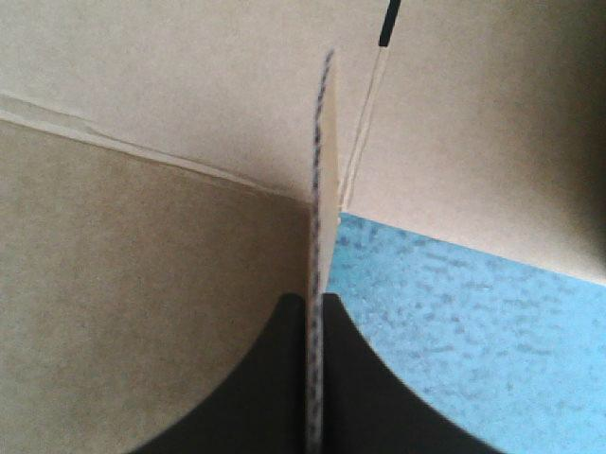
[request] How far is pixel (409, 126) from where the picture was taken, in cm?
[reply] 17.7cm.
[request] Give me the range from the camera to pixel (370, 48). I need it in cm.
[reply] 17.6cm.
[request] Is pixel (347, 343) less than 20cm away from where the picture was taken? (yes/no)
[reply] Yes.
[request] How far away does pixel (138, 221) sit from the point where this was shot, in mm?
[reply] 171mm.
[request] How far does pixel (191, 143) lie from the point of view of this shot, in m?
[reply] 0.172m.
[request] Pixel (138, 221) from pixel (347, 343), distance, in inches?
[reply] 4.2in.
